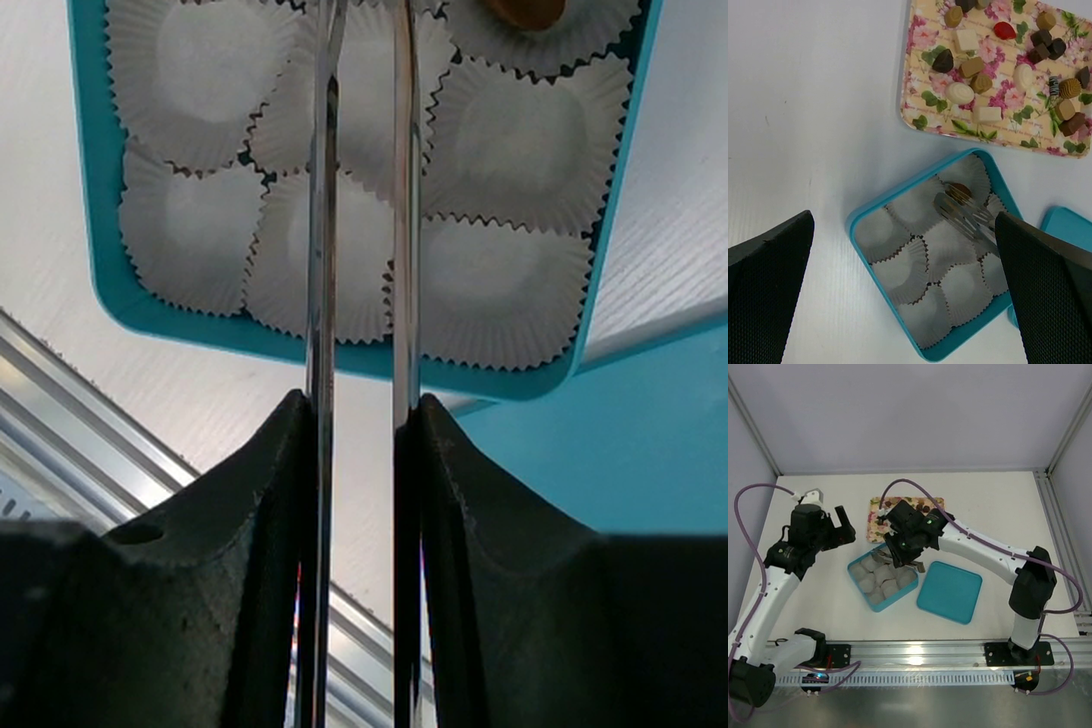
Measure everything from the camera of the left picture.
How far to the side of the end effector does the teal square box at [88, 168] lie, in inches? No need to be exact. 4 inches to the left
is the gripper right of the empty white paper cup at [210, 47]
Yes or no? Yes
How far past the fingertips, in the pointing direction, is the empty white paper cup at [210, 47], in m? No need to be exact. 0.17 meters
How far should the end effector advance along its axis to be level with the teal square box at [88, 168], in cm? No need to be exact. 12 centimeters
